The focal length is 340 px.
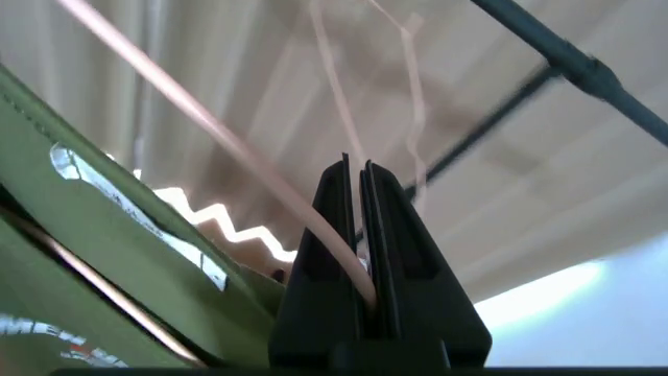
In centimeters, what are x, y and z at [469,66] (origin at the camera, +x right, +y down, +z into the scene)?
(26.8, -23.6, 65.1)

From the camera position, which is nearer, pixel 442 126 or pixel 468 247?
pixel 442 126

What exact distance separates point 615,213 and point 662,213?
96 millimetres

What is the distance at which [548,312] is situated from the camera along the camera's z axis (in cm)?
104.3

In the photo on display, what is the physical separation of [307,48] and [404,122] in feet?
0.886

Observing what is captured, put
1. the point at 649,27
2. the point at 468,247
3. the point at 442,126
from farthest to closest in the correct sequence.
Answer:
the point at 468,247
the point at 442,126
the point at 649,27

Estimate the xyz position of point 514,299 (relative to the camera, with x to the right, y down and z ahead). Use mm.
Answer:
(628, 384, 1147)

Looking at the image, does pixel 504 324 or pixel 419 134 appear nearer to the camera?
pixel 419 134

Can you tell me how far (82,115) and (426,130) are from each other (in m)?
0.863

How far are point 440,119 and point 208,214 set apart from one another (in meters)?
0.809

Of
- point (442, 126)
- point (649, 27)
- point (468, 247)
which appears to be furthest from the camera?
point (468, 247)

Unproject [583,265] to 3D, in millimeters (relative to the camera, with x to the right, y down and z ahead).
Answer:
(768, 238, 1009)

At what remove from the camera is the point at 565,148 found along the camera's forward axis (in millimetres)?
768

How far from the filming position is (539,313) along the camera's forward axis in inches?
41.96

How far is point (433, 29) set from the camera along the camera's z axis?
23.86 inches

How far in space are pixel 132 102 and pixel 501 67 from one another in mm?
848

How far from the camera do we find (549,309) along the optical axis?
1.043m

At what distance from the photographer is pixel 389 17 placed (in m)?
0.604

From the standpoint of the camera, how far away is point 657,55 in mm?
579

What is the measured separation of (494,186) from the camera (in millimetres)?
892

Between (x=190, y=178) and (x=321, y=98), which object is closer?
(x=321, y=98)

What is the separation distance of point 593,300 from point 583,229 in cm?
21.6

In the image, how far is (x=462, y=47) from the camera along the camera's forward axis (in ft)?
2.041
